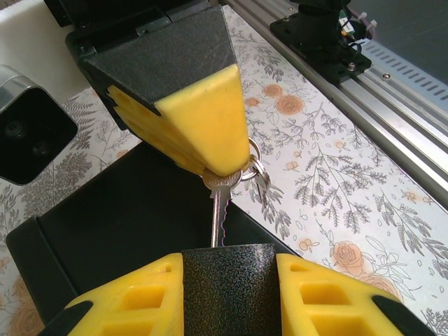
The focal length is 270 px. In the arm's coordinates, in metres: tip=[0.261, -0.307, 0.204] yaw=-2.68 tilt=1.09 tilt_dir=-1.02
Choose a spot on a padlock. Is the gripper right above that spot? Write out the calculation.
Padlock: at (227, 279)
Spot straight below the gripper: (231, 268)
Gap right in the picture ≈ 0.000 m
Gap up in the picture ≈ -0.006 m
Picture right, in the arm's axes = (cos(yaw), sin(yaw)) = (cos(-2.68), sin(-2.68)) = (-0.895, -0.445)
Picture up, in the arm's axes = (-sin(yaw), cos(yaw)) = (0.445, -0.895)
Move = gap right × picture right + gap up × picture up = 0.000 × (-0.895, -0.445) + (-0.006) × (0.445, -0.895) = (-0.003, 0.005) m
Target = tip + move = (0.261, -0.307) + (-0.003, 0.005) = (0.258, -0.302) m
Length of the move = √((-0.003)² + 0.005²) = 0.006 m
Lined up (within 0.02 m)? 0.006 < 0.02, so yes
